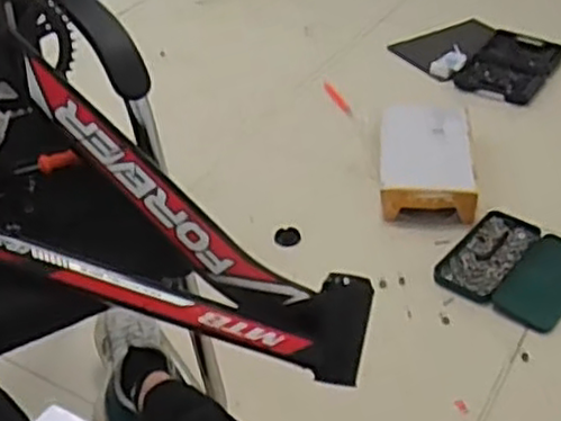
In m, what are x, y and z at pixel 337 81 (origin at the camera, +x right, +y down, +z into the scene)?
(0.150, -0.337, 2.011)

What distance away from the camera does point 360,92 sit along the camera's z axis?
195.6 cm

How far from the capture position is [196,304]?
0.840m

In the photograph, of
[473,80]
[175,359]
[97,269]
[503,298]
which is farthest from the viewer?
[473,80]

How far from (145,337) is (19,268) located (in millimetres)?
395

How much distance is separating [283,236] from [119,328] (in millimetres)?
442

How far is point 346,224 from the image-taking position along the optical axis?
1.594 metres

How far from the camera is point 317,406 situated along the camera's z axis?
122.7cm

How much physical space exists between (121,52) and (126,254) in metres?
0.233

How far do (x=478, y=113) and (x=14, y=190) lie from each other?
3.931 feet

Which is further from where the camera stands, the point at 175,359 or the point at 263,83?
the point at 263,83

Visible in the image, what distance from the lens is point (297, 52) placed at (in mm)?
2171

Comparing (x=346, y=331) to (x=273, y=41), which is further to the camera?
(x=273, y=41)

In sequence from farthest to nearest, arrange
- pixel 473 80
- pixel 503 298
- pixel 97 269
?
1. pixel 473 80
2. pixel 503 298
3. pixel 97 269

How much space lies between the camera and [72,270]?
829mm

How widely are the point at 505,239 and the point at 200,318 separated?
2.871 ft

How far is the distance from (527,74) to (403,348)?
3.186 ft

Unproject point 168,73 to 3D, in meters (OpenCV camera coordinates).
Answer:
(-0.303, -0.368, 2.081)

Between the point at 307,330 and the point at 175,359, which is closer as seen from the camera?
the point at 307,330

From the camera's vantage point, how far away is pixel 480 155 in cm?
171.9

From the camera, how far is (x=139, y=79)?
885 mm

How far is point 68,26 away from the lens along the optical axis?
3.041 feet

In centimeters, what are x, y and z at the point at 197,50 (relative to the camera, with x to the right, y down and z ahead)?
(-23.9, -46.0, 221.6)
